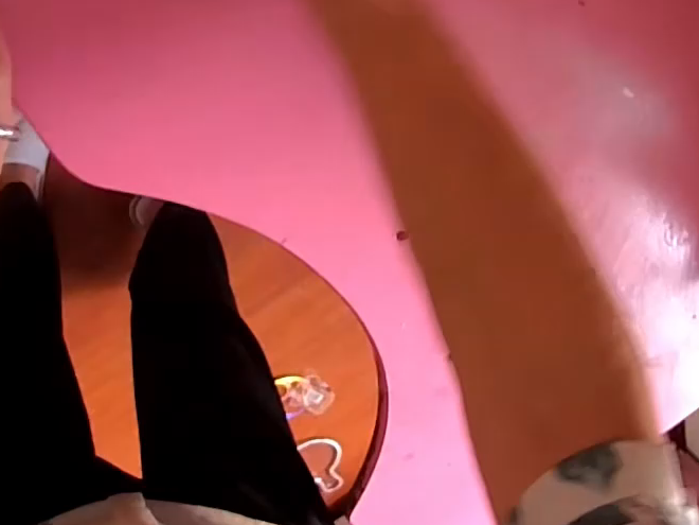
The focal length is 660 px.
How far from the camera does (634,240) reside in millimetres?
502

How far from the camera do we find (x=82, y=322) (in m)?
1.073

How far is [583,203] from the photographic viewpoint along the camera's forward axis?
46.0 cm

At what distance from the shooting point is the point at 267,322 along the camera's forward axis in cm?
133.6

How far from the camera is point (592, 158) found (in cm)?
44.2

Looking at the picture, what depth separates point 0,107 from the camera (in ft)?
0.888

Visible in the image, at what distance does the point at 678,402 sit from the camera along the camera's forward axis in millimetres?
661

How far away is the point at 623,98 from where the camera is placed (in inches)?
16.60
